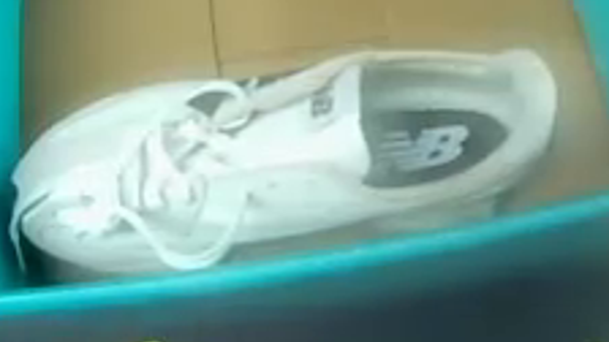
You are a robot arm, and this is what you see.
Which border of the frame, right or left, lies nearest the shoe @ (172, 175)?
Left
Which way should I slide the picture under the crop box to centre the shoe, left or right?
Right
